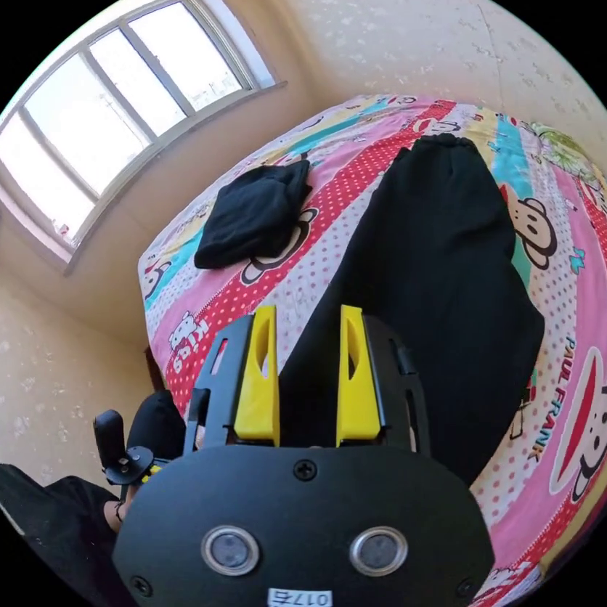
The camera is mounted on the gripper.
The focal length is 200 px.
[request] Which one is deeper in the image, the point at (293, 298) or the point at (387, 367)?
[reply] The point at (293, 298)
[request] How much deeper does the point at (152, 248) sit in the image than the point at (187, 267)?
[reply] 16.9 cm
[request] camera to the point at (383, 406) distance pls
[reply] 6.3 cm
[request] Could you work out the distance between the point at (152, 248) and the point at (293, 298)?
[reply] 63.9 cm
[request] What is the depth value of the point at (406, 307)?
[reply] 19.2 cm
